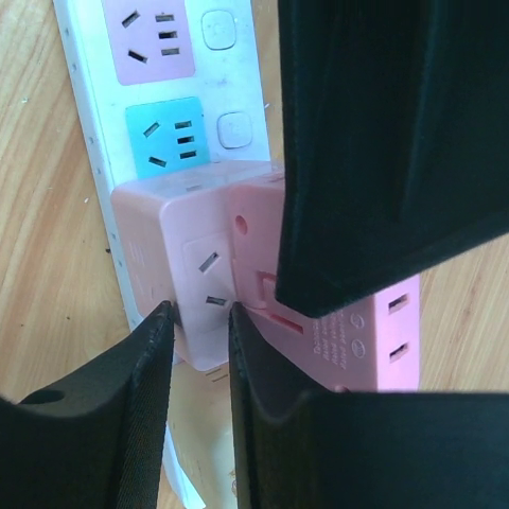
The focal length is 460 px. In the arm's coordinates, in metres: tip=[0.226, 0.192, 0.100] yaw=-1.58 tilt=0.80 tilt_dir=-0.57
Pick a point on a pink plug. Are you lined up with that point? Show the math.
Pink plug: at (352, 349)
Spot straight below the gripper: (200, 311)
Error right in the image ~ 0.014 m
Error up in the image ~ 0.004 m
Image right, in the arm's axes = (cos(yaw), sin(yaw)) = (cos(-1.58), sin(-1.58)) = (-0.009, -1.000)
Image up, in the arm's axes = (-sin(yaw), cos(yaw)) = (1.000, -0.009)
Move = error right * image right + error up * image up = 0.014 * (-0.009, -1.000) + 0.004 * (1.000, -0.009) = (0.004, -0.014) m
Goal = tip + move = (0.226, 0.192) + (0.004, -0.014) = (0.230, 0.178) m
Distance to move = sqrt(0.004**2 + (-0.014)**2) = 0.015 m
Lined up (within 0.02 m)? 0.015 < 0.02, so yes
